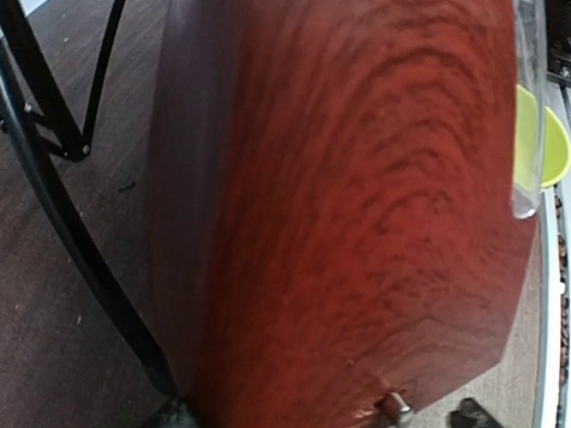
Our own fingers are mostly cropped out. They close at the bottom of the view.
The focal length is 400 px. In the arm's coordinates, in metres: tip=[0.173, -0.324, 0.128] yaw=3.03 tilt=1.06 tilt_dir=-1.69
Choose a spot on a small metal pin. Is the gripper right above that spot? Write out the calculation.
Small metal pin: pixel (395, 405)
Where the gripper would land: (323, 422)
Gap right in the picture ~ 0.019 m
Gap up in the picture ~ 0.004 m
Picture right, in the arm's axes = (cos(yaw), sin(yaw)) = (cos(3.03), sin(3.03)) = (-0.994, 0.111)
Picture up, in the arm's axes = (-sin(yaw), cos(yaw)) = (-0.111, -0.994)
Move = gap right * picture right + gap up * picture up = 0.019 * (-0.994, 0.111) + 0.004 * (-0.111, -0.994) = (-0.019, -0.002) m
Goal = tip + move = (0.173, -0.324) + (-0.019, -0.002) = (0.154, -0.326) m
Distance to move = sqrt((-0.019)**2 + (-0.002)**2) = 0.019 m
Lined up (within 0.02 m)? 0.019 < 0.02, so yes
